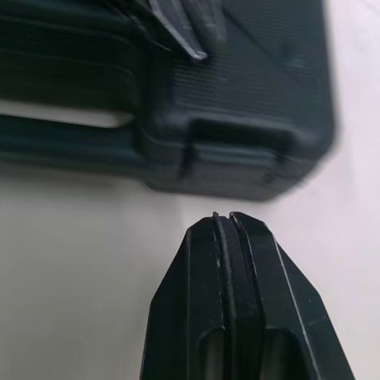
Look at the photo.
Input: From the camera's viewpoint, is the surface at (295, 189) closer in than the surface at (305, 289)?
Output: No.
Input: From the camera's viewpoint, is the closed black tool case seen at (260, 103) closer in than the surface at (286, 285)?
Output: No.
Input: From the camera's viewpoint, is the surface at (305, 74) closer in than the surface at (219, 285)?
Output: No.
